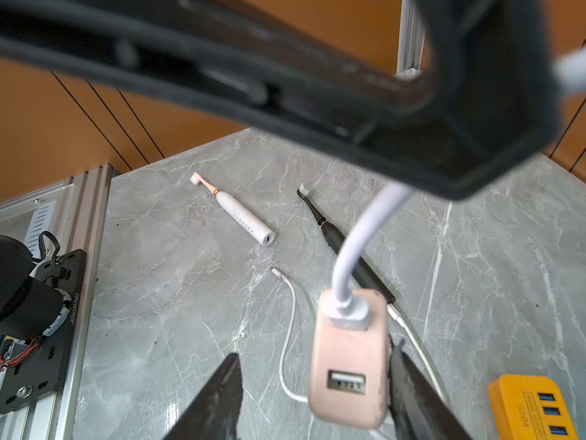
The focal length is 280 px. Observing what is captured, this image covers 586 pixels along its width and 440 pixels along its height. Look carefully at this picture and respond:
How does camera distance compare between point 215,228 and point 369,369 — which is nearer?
point 369,369

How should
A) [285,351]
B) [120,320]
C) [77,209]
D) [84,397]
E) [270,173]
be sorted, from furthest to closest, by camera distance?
[77,209] → [270,173] → [120,320] → [84,397] → [285,351]

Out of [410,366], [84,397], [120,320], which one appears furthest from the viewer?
[120,320]

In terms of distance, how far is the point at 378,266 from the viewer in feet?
1.187

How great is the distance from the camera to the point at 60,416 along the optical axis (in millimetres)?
346

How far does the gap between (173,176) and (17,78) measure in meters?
0.269

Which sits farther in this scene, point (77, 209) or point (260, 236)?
point (77, 209)

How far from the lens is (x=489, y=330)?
292mm

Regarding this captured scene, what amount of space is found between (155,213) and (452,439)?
52.7 centimetres

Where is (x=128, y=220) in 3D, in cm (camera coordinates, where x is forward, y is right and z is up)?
(51.1, -28.2, 0.0)

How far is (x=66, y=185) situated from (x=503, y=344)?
0.778 metres

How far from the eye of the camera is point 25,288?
371 mm

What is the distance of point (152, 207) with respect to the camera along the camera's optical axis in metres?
0.520

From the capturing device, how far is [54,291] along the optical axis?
1.346 ft

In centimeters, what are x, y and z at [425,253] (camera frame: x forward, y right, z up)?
(35.8, 17.7, -4.1)

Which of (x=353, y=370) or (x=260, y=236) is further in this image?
(x=260, y=236)

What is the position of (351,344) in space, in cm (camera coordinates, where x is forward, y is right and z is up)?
(9.1, 2.0, -3.8)

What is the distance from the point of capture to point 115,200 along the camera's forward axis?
55.0 cm

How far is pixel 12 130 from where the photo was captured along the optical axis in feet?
1.769

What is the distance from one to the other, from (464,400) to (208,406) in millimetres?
294

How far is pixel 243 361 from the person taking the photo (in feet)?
1.095

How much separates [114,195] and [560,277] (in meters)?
0.708

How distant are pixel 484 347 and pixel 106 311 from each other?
476mm
